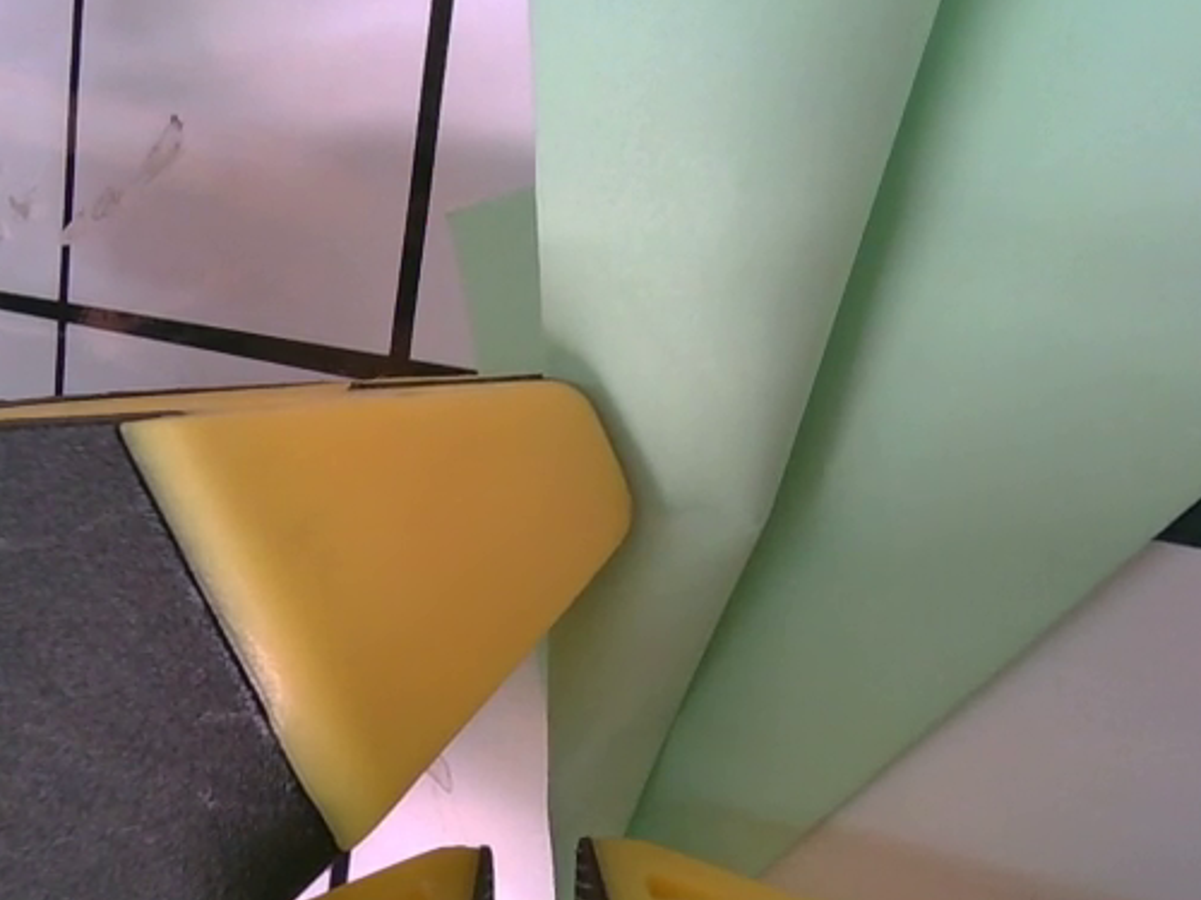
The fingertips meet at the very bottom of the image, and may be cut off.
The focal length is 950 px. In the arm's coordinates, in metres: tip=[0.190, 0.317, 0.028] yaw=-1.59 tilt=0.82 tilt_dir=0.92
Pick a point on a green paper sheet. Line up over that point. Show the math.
Green paper sheet: pixel (1053, 366)
Where the gripper would land: (633, 848)
Error right in the image ≈ 0.042 m
Error up in the image ≈ 0.048 m
Image right, in the arm's axes = (cos(yaw), sin(yaw)) = (cos(-1.59), sin(-1.59)) = (-0.019, -1.000)
Image up, in the arm's axes = (-sin(yaw), cos(yaw)) = (1.000, -0.019)
Move = error right * image right + error up * image up = 0.042 * (-0.019, -1.000) + 0.048 * (1.000, -0.019) = (0.047, -0.043) m
New position = tip + move = (0.190, 0.317) + (0.047, -0.043) = (0.237, 0.274) m
Length of the move = sqrt(0.047^2 + (-0.043)^2) = 0.064 m
Already lined up (within 0.02 m)? 0.064 >= 0.02, so no
